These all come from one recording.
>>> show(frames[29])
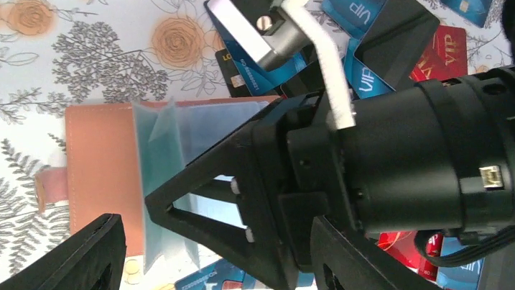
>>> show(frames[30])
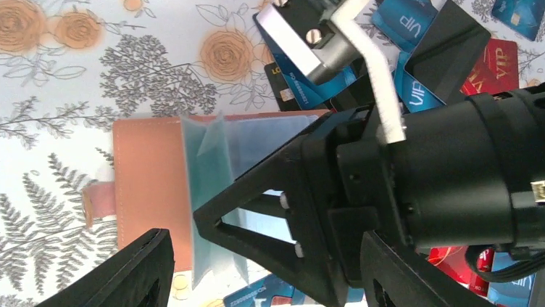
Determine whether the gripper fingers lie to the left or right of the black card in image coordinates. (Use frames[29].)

left

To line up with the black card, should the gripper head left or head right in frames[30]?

right

